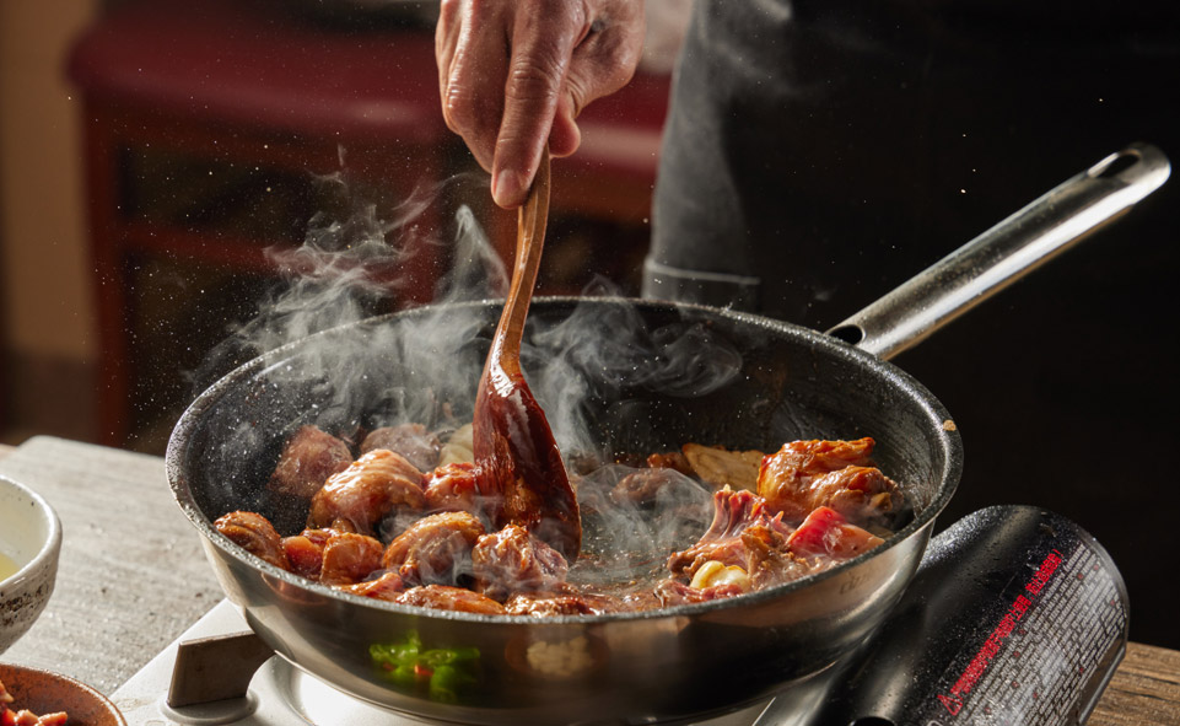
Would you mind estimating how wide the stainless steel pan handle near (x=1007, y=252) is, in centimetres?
2.1 cm
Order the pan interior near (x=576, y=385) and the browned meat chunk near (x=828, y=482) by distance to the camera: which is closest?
It looks like the browned meat chunk is nearer.
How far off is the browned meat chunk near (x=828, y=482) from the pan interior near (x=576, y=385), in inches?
Somewhere around 5.4 in.
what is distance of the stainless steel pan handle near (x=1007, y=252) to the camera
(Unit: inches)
Depth: 25.2 in.
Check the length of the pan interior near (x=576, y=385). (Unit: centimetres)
Roughly 27.8 cm at its longest.
